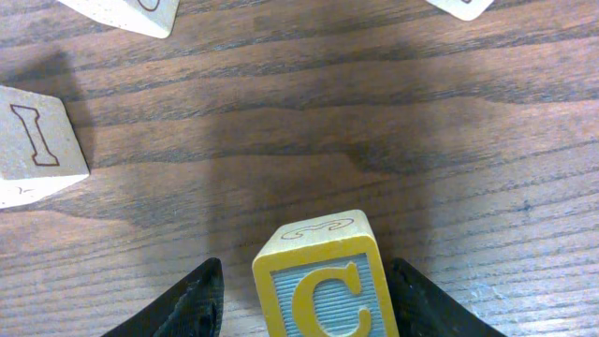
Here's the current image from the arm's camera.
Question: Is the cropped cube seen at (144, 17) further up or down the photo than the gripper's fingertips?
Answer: up

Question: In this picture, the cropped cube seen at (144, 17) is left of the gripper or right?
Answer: left

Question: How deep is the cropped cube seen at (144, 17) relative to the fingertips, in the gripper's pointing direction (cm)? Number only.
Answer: 3

